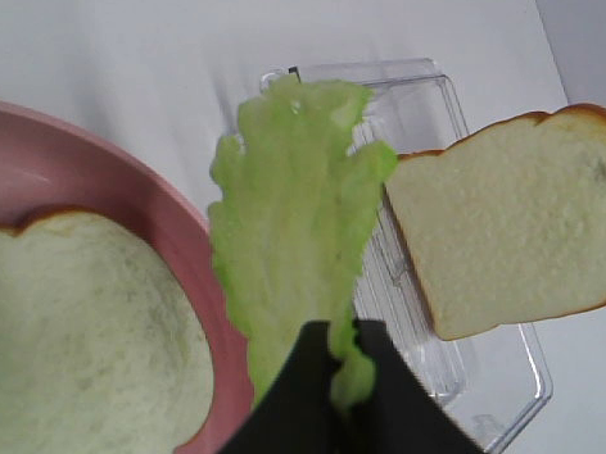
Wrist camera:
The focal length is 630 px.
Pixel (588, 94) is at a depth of 22.3 inches.
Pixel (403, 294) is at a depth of 13.9 inches.
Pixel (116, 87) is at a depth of 10.2 inches.
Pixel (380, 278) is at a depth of 13.5 inches.
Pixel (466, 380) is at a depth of 14.9 inches.
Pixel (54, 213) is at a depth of 8.4 inches.
